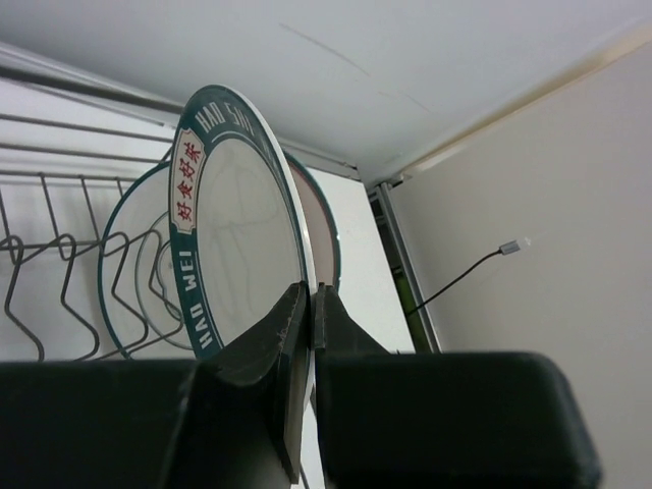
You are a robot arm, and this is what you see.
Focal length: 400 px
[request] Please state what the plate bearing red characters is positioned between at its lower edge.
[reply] It is positioned between the two black fingers of the gripper.
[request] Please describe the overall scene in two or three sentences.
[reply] A black gripper holds a white plate with a dark teal rim that carries lettering and red characters. Other rimmed plates and a metal wire rack are visible behind it. The surroundings are mostly pale, and a thin dark cable with a metallic end extends on the right.
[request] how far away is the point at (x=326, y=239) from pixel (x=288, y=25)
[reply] 32.0 centimetres
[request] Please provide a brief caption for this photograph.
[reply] Gripper holding a plate beside a wire rack
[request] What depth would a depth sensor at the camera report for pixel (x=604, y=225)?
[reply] 70.5 centimetres
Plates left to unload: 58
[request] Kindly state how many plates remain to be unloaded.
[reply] 58 plates
